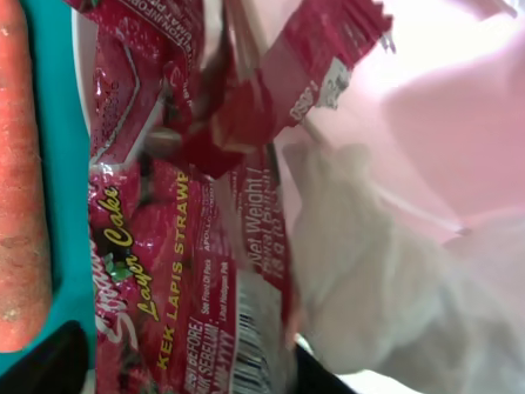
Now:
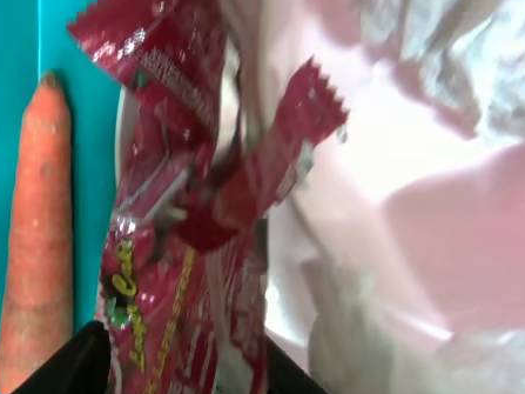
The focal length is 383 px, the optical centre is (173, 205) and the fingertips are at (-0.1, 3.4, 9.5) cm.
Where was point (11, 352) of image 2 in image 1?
out of view
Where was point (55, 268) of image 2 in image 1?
[22, 196]
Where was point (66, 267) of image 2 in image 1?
[35, 195]
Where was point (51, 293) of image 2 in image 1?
[19, 224]
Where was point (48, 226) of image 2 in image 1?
[10, 148]
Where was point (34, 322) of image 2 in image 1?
[4, 256]
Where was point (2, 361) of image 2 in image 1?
out of view
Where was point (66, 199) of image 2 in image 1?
[29, 119]
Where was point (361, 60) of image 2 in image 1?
out of view
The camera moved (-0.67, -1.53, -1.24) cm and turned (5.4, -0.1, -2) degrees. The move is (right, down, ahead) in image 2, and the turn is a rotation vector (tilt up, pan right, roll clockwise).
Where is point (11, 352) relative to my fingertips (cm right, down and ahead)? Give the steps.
Match in image 1: out of view, so can't triangulate
Estimated depth ≈ 14.0 cm
Right of the camera = (x - centre x) * depth / focal length = (11 - 173) * 14.0 / 383 = -5.9 cm
Down from the camera = (y - centre y) * depth / focal length = (352 - 205) * 14.0 / 383 = 5.4 cm
Offset = (right, down, depth) - fingertips = (-5.9, 5.4, 14.0) - (-0.1, 3.4, 9.5) = (-5.8, 2.0, 4.5) cm
Between the fingers? no
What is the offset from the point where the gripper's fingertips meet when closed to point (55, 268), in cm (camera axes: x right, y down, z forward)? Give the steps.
Match in image 1: (22, 196)
Lens distortion: small
Without the rotation = (22, 196) rotated by (-5.4, 0.1, 2) degrees = (22, 227)
Parallax in y = 227 - 268 = -41 px
Pixels from centre = 227 - 205 = 22 px
Depth = (focal length * move down - pixels from centre * move ahead) / parallax = (383 * (-1.53) - 22 * (-1.24)) / (-41) = (-585.99 - (-27.28)) / (-41) = -558.71 / (-41) = 13.6 cm
Right of the camera = (x - centre x) * depth / focal length = (55 - 173) * 13.6 / 383 = -4.2 cm
Down from the camera = (y - centre y) * depth / focal length = (268 - 205) * 13.6 / 383 = 2.2 cm
Offset = (right, down, depth) - fingertips = (-4.2, 2.2, 13.6) - (-0.1, 3.4, 9.5) = (-4.1, -1.2, 4.1) cm
Between the fingers? no
